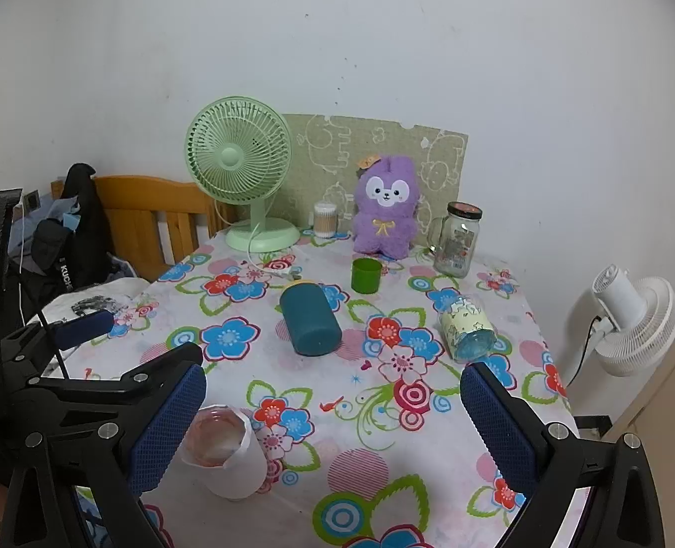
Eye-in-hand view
Query: What's the camera's distance to point <122, 176>? No need to be exact.
Result: 0.77 meters
Query: Work out how far point <153, 491> is from the camera's viewpoint. No need to be exact.
Result: 0.20 meters
Query: Say which is nearer to the lens: point <113, 164> or point <404, 389>.
Result: point <404, 389>
Query: does point <349, 415> exceed 0.7 meters in distance from the camera
Yes or no?
Result: no
